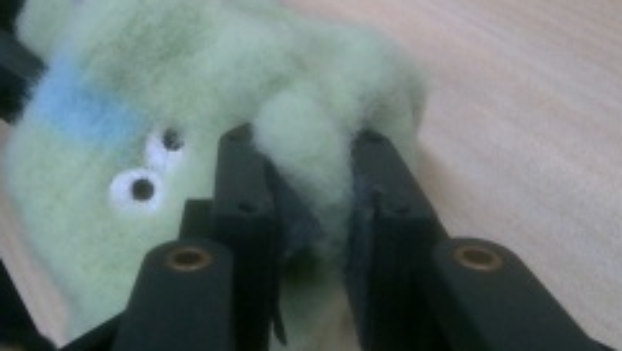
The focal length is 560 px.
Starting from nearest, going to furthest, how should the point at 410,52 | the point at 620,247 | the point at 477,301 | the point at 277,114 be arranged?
the point at 477,301 → the point at 277,114 → the point at 620,247 → the point at 410,52

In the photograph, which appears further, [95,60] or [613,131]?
[613,131]

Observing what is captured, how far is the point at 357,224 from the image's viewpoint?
0.084m

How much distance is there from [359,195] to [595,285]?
2.49 inches

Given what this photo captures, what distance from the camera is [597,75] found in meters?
0.134

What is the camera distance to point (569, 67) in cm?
13.7

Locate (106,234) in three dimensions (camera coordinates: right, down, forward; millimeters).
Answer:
(-38, 11, 100)

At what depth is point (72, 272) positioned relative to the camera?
100mm

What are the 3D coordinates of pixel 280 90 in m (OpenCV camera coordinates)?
(-0.006, -0.015, 0.097)

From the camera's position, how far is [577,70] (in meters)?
0.136

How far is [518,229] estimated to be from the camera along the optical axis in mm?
128

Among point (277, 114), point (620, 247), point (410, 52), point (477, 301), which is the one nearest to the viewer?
point (477, 301)

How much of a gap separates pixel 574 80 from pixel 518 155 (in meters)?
0.022

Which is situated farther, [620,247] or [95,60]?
[620,247]

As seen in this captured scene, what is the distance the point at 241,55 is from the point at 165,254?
4.3 centimetres

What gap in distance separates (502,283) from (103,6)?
8.3 centimetres

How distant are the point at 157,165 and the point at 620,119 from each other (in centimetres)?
10.1

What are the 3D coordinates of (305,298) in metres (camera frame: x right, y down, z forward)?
(-0.001, 0.020, 0.095)

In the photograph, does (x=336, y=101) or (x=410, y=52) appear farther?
(x=410, y=52)

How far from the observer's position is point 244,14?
10.9 cm

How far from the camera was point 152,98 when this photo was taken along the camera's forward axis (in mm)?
100

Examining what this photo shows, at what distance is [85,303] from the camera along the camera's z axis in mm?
99
